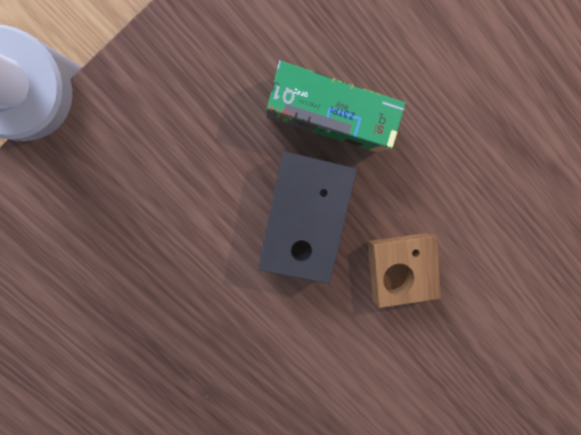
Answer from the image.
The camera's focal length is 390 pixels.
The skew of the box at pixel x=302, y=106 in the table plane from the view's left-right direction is 16°.
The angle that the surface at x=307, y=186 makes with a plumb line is 90°.
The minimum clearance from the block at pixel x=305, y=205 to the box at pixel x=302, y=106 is 2.4 centimeters.
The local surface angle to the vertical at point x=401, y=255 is 90°.
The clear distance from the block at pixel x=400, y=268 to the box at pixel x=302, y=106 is 8.6 centimeters.
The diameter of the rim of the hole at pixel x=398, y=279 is 3.1 centimeters.
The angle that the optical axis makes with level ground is 84°.
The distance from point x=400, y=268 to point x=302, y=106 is 18.6 centimeters.
